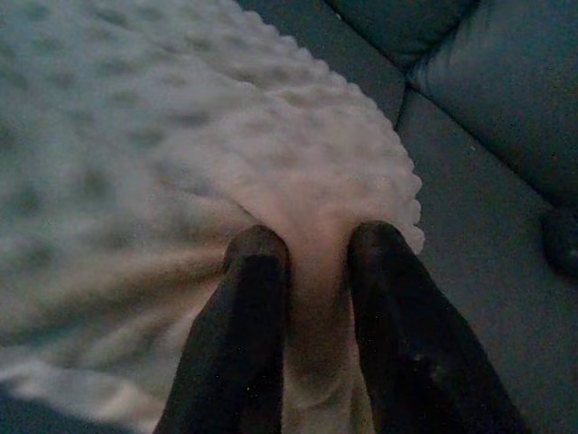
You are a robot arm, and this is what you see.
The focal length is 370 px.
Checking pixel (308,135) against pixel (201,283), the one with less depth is pixel (201,283).
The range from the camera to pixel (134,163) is 10.3 centimeters.
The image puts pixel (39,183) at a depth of 9.3 centimeters.
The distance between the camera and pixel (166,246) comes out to 9.2 centimeters.
